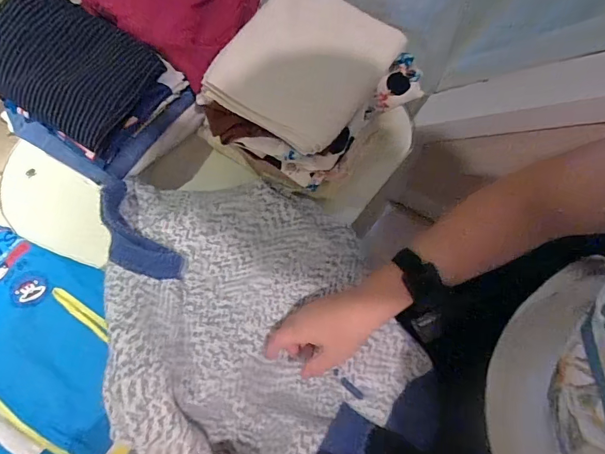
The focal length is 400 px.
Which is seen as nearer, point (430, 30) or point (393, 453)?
point (393, 453)

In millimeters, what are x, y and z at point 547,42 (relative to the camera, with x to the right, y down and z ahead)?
(494, -373, 799)

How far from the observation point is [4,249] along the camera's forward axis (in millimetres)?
555

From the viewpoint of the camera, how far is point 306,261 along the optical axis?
1.733 ft

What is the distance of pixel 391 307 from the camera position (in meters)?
0.439

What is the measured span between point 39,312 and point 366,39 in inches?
21.35

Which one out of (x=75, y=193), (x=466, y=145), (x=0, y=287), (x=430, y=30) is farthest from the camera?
(x=430, y=30)

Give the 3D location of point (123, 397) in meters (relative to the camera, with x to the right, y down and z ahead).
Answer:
(-0.191, 0.181, 0.423)

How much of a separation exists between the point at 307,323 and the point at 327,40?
1.143ft

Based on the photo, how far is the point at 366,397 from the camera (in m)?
0.517

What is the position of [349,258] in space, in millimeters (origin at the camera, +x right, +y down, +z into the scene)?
(62, 42, 537)

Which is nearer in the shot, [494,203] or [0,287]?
[494,203]

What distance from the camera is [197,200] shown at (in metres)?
0.558

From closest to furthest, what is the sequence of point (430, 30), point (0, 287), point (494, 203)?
point (494, 203) → point (0, 287) → point (430, 30)

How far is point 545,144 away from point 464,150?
16.1 centimetres

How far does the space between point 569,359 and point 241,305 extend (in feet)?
1.141

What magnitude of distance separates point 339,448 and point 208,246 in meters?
0.303

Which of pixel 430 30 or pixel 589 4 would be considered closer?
pixel 589 4

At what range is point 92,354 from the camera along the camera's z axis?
1.662ft

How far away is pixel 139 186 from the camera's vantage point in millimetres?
554

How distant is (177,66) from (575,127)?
62.9cm

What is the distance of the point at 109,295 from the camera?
1.548 ft

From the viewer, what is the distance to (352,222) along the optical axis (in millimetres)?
579
